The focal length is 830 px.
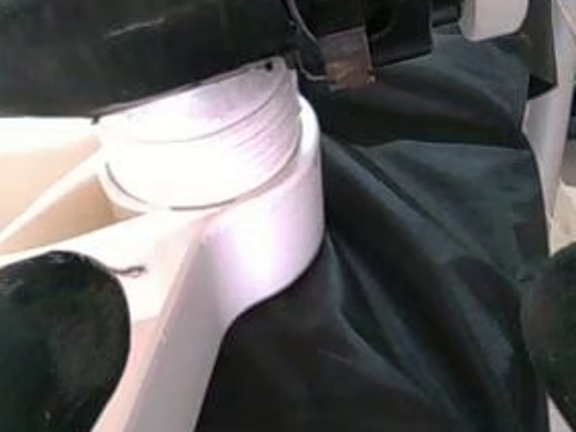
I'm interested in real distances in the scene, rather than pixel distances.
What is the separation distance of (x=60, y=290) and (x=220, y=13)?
2.72 inches

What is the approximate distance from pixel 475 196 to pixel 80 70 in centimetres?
15.5

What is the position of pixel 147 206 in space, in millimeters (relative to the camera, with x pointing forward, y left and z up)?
(204, 35, 2)

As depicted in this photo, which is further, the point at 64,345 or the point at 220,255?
the point at 220,255

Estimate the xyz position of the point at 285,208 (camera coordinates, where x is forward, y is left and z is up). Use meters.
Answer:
(0.214, 0.001, 0.002)

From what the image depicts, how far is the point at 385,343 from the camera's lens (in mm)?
222

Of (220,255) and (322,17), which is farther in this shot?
(220,255)

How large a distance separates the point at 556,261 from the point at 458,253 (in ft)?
0.458

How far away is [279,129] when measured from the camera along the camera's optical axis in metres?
0.202

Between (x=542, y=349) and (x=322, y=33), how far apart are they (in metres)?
0.072

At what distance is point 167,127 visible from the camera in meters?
0.179

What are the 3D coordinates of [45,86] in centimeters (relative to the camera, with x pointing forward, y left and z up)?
(14.4, 4.2, 2.2)

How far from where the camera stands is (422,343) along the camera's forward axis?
22.0 cm

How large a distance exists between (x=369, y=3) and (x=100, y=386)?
0.287 feet

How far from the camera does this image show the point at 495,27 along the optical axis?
0.154 m

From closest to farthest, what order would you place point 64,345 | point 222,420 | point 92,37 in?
1. point 64,345
2. point 92,37
3. point 222,420

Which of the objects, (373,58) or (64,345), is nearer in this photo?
(64,345)

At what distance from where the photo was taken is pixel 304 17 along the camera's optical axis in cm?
14.4

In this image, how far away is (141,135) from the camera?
0.606 feet

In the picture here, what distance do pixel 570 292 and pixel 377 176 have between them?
17.7cm

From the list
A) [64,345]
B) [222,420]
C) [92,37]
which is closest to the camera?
[64,345]

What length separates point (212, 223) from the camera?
20.1 centimetres

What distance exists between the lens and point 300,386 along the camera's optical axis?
0.693 feet
